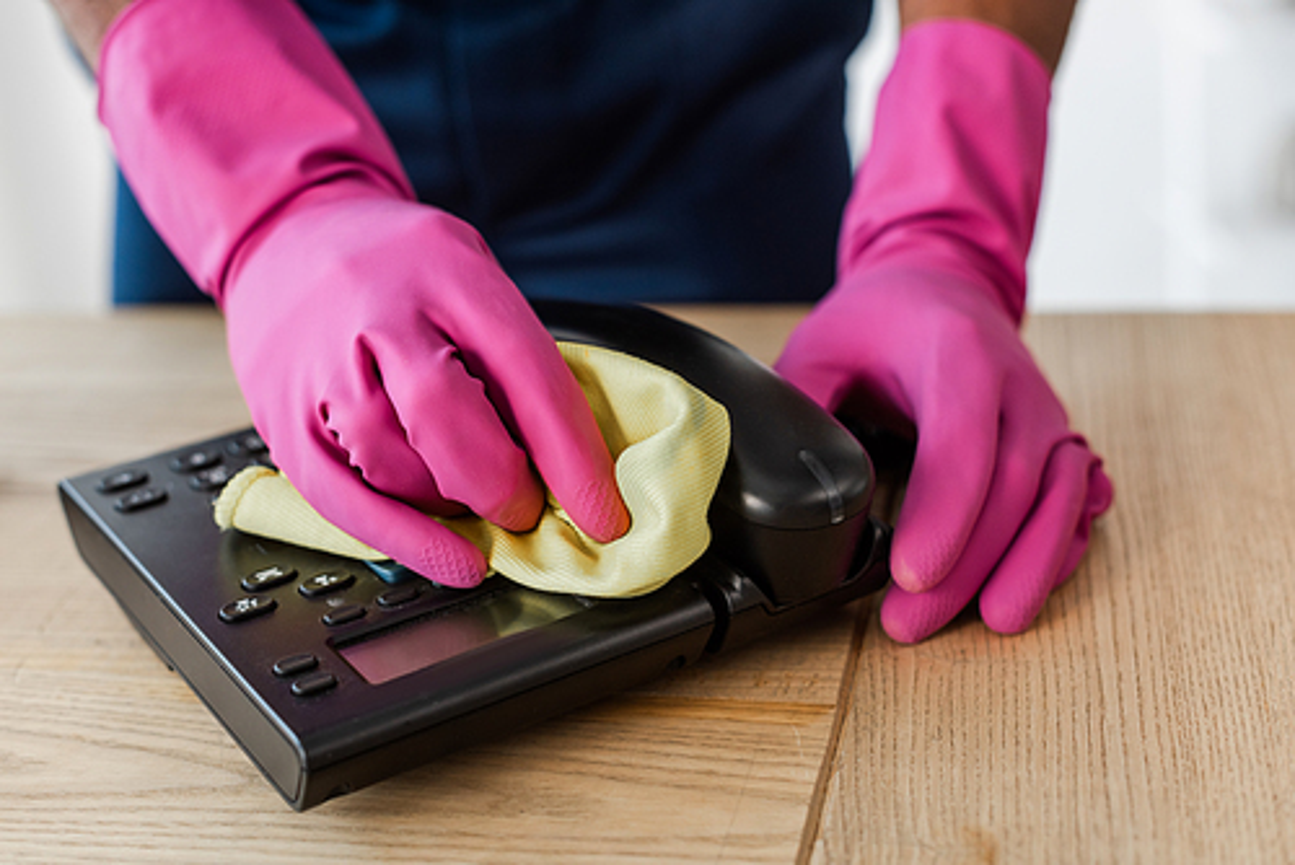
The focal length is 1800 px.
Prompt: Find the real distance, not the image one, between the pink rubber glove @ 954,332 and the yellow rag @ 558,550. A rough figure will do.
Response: I get 6 in.

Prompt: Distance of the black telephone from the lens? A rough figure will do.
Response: Looks like 19 in.

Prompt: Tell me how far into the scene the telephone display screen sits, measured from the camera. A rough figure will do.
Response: It's roughly 19 in from the lens.

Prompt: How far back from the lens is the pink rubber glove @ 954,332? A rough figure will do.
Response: Roughly 23 in.

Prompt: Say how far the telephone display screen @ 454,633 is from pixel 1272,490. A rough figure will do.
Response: It comes to 11 in.

